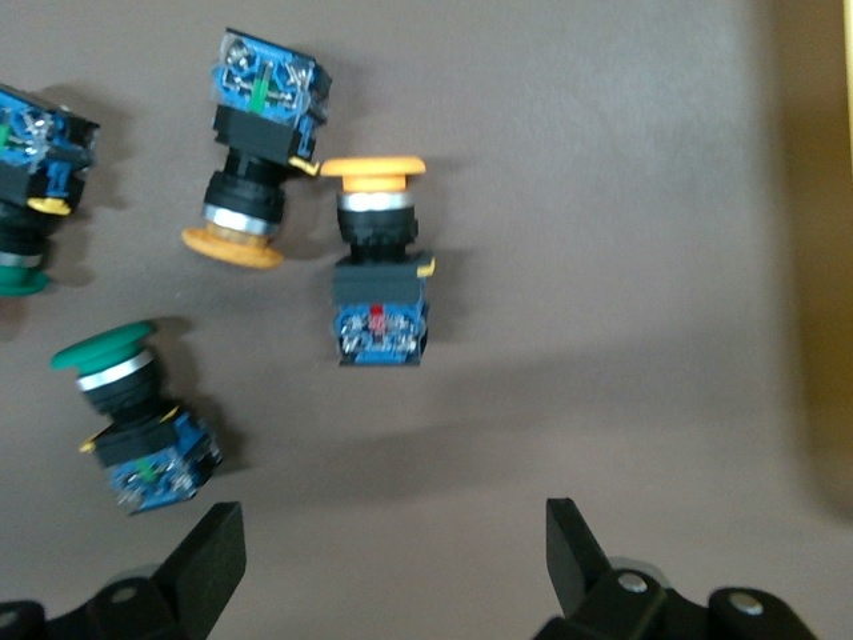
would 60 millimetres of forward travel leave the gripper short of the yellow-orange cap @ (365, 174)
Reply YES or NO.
NO
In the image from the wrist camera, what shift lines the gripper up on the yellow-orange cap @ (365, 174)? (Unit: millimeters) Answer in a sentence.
Move 11 millimetres left and 109 millimetres up to align with the yellow-orange cap @ (365, 174).
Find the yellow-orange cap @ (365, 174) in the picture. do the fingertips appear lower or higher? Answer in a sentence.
The fingertips are lower in the picture.
